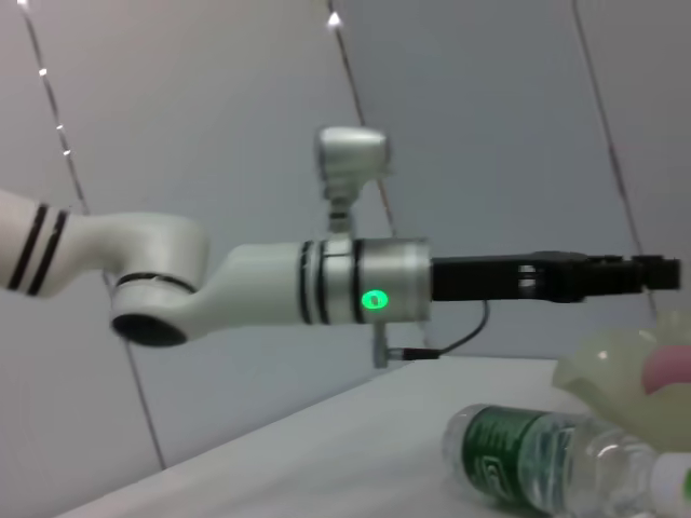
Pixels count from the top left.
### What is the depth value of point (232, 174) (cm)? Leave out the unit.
88.4

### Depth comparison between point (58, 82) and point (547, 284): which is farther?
point (58, 82)

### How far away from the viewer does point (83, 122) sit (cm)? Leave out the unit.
80.6

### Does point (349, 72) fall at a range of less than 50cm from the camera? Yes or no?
No.

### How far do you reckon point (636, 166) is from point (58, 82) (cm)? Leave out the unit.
65.7

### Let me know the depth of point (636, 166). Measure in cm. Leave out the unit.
61.3

